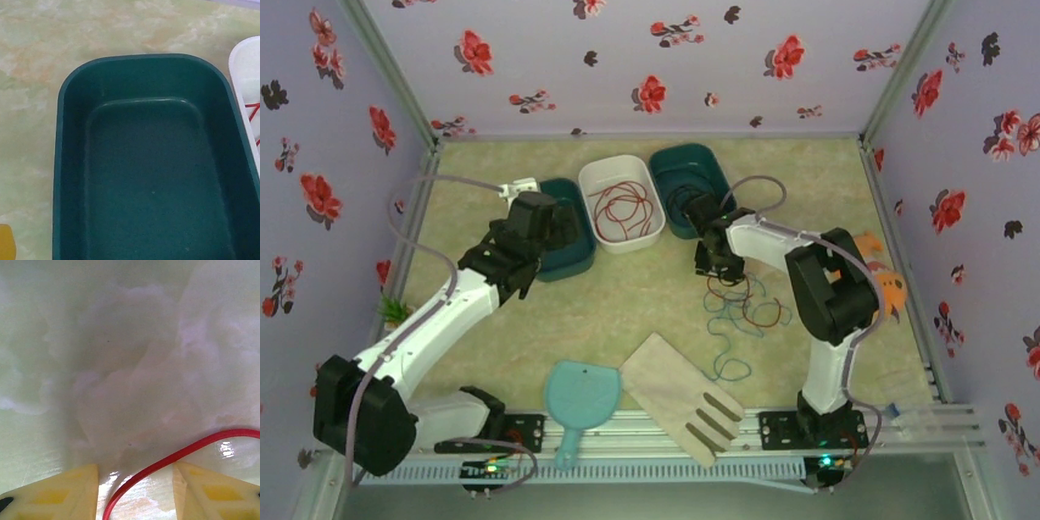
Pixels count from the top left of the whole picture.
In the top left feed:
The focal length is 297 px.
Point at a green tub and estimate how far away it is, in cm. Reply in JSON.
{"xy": [63, 176], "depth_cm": 24.1}
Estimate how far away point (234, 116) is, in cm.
27.4
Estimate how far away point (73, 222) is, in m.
0.25
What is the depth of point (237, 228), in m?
0.27
